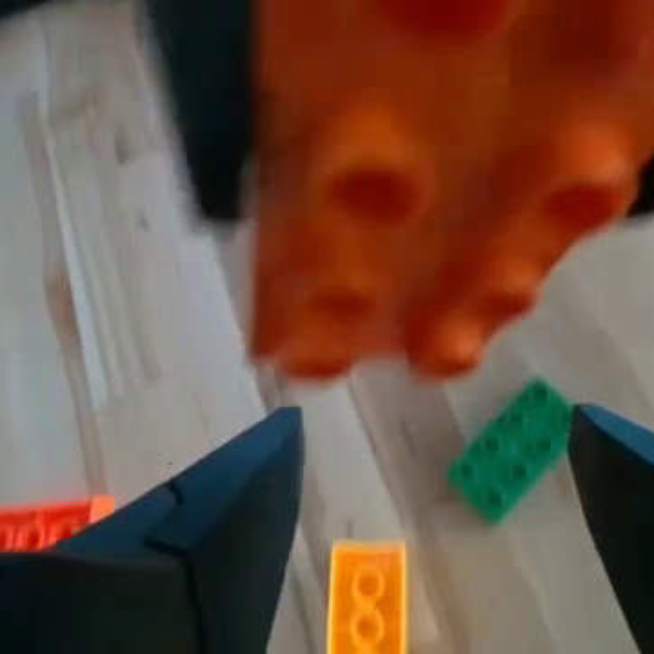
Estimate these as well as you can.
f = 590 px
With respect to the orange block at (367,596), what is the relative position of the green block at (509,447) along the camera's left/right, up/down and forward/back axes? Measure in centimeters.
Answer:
right: 6 cm; up: 6 cm; forward: 2 cm
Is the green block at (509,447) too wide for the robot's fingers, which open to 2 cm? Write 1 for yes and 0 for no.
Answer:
1
